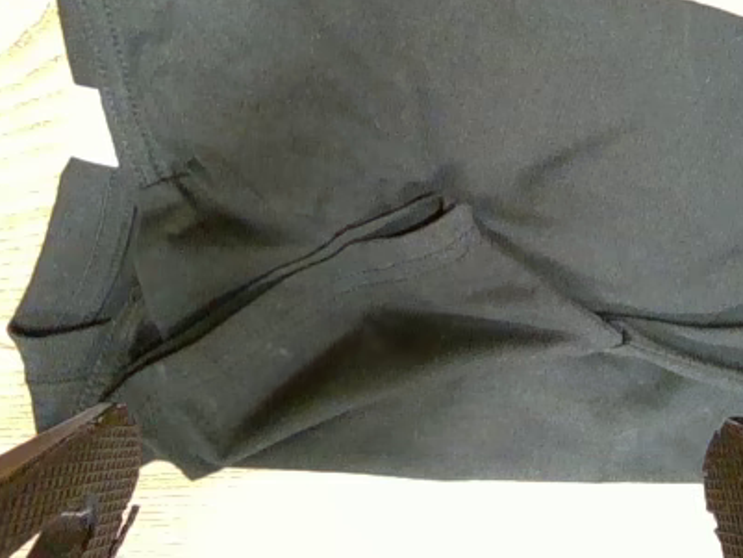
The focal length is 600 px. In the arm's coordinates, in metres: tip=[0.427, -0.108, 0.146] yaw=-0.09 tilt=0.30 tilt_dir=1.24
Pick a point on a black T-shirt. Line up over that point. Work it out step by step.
Black T-shirt: pixel (525, 215)
Where the gripper would land: (397, 245)
Gap right in the picture ~ 0.051 m
Gap up in the picture ~ 0.012 m
Picture right, in the arm's axes = (cos(yaw), sin(yaw)) = (cos(-0.09), sin(-0.09)) = (0.996, -0.090)
Picture up, in the arm's axes = (-sin(yaw), cos(yaw)) = (0.090, 0.996)
Move = gap right * picture right + gap up * picture up = 0.051 * (0.996, -0.090) + 0.012 * (0.090, 0.996) = (0.052, 0.007) m
New position = tip + move = (0.427, -0.108) + (0.052, 0.007) = (0.479, -0.101) m
Distance to move = sqrt(0.052**2 + 0.007**2) = 0.052 m
Already lined up (within 0.02 m)? 0.052 >= 0.02, so no
